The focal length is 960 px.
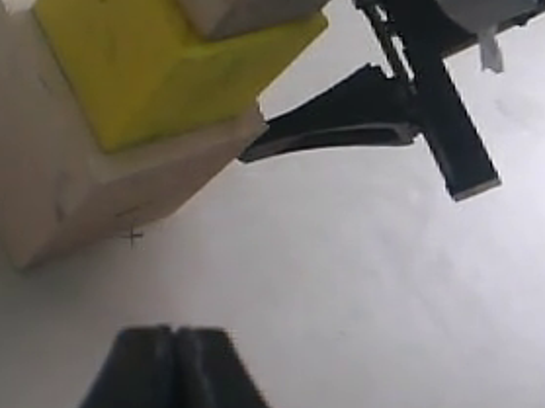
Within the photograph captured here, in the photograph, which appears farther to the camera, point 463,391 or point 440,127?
point 463,391

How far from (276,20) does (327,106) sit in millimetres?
80

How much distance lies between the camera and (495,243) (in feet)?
1.684

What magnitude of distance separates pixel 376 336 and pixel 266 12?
21.0 centimetres

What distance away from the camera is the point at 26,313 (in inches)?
14.19

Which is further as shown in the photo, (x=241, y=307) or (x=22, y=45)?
(x=241, y=307)

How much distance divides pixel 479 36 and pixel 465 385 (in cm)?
18.8

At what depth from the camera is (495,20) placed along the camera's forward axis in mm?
327

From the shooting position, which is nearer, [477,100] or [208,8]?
[208,8]

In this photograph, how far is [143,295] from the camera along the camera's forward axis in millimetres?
391

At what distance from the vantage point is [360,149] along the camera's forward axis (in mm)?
490

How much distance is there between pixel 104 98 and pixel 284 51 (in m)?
0.059

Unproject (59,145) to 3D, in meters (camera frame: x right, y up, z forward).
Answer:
(-0.070, 0.019, 0.313)

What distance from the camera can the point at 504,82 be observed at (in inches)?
22.63

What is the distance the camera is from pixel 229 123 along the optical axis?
0.342 m

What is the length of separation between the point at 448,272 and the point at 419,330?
4.0 cm

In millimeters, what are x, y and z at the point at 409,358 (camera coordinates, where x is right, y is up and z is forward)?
(61, -69, 451)

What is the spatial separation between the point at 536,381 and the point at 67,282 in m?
0.241

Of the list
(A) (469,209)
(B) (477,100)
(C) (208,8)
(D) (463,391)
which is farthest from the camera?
(B) (477,100)

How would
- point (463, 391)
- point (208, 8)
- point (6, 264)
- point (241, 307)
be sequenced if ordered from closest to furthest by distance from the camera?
point (208, 8) < point (6, 264) < point (241, 307) < point (463, 391)

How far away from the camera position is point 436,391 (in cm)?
45.2

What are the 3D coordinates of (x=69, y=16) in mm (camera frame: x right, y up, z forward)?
(-66, 61, 305)

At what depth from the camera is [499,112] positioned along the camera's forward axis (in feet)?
1.838
